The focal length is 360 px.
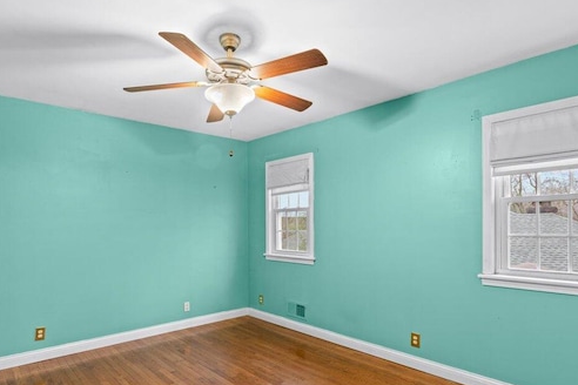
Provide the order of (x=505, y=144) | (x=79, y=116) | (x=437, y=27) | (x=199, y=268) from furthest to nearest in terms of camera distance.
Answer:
(x=199, y=268), (x=79, y=116), (x=505, y=144), (x=437, y=27)

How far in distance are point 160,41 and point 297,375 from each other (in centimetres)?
289

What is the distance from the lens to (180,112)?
3.98 metres

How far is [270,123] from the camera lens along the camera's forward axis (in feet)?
14.8

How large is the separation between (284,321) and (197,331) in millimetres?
1101

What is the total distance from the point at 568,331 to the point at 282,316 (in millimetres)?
3002

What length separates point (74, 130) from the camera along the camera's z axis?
3804 millimetres

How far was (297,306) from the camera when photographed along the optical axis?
14.7 feet

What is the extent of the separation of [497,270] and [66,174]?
163 inches

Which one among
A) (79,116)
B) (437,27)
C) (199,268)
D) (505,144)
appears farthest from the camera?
(199,268)

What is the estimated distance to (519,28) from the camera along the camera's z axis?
246 cm

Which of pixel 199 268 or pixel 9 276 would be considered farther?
pixel 199 268

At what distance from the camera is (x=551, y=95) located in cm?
276

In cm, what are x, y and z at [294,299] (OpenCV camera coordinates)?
(6, 137, 455)

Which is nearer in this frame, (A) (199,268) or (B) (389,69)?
(B) (389,69)

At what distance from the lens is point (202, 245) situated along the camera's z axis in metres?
4.76

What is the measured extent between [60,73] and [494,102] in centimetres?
349

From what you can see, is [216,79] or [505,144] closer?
[216,79]

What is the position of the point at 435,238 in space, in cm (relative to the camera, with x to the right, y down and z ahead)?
(131, 43, 332)

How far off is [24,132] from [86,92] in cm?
80

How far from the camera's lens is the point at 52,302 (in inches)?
139

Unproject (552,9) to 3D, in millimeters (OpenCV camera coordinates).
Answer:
(1528, -1054, 2262)

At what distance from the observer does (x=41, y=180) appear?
356 cm
